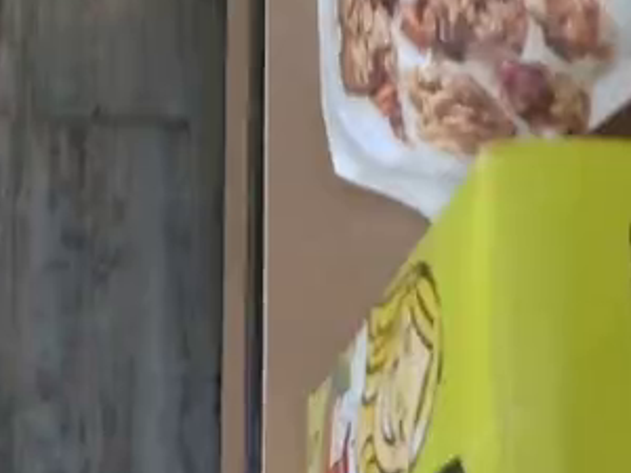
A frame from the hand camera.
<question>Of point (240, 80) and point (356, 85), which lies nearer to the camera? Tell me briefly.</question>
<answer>It's point (356, 85).</answer>
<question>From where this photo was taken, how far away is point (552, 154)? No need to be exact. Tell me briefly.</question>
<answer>Estimated at 163 mm.</answer>
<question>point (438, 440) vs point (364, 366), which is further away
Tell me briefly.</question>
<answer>Point (364, 366) sits farther back.</answer>
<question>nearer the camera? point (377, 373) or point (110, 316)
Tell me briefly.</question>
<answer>The closer one is point (377, 373).</answer>
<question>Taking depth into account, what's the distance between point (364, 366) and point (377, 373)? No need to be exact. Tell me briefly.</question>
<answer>13 mm</answer>
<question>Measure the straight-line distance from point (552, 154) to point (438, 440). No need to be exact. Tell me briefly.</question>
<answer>Around 41 mm, point to point.</answer>
